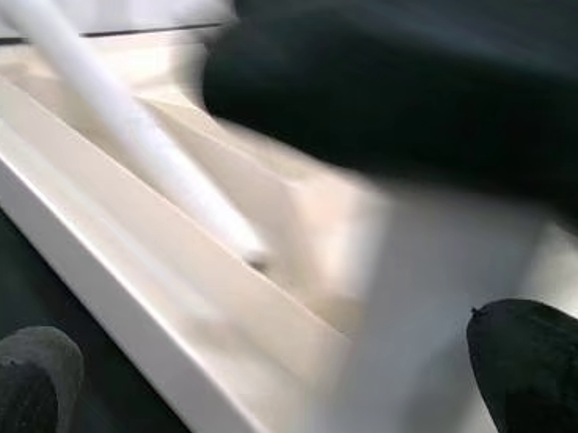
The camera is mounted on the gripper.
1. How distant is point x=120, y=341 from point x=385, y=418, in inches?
About 5.1in.
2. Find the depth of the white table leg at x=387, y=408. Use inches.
4.4in or so.
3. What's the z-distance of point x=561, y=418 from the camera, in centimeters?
Maybe 7.4cm.
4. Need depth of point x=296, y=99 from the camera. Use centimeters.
7.2cm from the camera.
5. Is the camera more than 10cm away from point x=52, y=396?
No.
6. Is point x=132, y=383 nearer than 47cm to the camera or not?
Yes.
